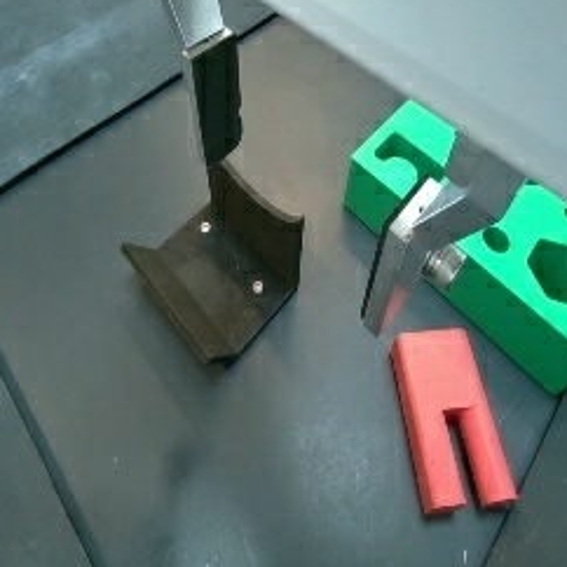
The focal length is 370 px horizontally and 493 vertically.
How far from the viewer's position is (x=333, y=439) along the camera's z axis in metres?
0.28

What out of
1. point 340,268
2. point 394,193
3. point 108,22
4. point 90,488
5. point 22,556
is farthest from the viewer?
point 108,22

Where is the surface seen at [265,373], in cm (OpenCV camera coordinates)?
(-1.5, 5.7, 30.7)

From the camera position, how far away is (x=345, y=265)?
35.9 cm

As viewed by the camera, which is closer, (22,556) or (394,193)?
(22,556)

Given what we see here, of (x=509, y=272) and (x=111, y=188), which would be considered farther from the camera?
(x=111, y=188)

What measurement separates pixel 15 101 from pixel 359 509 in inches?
17.99

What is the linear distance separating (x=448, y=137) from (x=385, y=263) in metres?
0.30

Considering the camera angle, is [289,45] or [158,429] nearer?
[158,429]

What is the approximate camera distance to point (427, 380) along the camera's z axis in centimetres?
28.3

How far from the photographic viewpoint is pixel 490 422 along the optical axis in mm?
271

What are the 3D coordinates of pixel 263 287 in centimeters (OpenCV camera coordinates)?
(-1.8, 0.2, 33.6)

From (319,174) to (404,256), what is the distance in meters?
0.31

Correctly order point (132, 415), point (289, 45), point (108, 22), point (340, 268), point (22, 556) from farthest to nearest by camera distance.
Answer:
point (289, 45) → point (108, 22) → point (340, 268) → point (132, 415) → point (22, 556)

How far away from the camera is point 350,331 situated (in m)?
0.33

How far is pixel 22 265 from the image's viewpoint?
346mm

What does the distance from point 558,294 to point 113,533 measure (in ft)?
1.29

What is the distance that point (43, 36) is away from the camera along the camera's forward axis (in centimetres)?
40.1

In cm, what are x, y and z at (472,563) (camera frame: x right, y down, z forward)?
(13.0, 14.4, 25.1)

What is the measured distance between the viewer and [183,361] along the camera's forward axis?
0.31 meters

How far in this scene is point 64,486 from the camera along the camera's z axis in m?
0.26

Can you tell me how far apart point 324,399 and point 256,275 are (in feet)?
0.35

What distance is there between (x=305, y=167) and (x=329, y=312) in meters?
0.15
